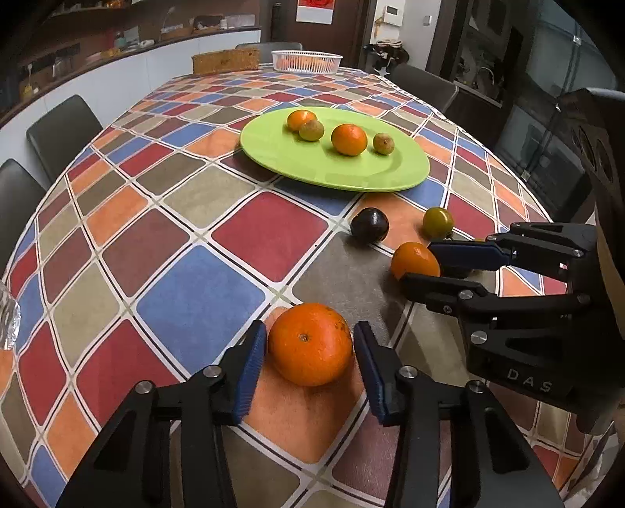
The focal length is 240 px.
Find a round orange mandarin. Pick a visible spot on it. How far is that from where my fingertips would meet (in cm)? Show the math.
Where the fingertips would meet: at (309, 328), depth ≈ 13.1 cm
Round orange mandarin: at (311, 344), depth ≈ 9.8 cm
Ahead = object depth - fingertip depth = 9.8 - 13.1 = -3.3 cm
Right of the fingertips ≈ 0.1 cm
Down from the fingertips ≈ -0.2 cm
Total distance = sqrt(ahead^2 + right^2 + down^2) = sqrt((-3.3)^2 + 0.1^2 + (-0.2)^2) = 3.3 cm
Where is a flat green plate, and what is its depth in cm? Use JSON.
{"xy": [313, 168], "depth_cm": 21.7}
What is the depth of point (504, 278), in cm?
17.3
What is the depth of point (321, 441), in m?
0.098
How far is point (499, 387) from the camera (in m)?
0.111
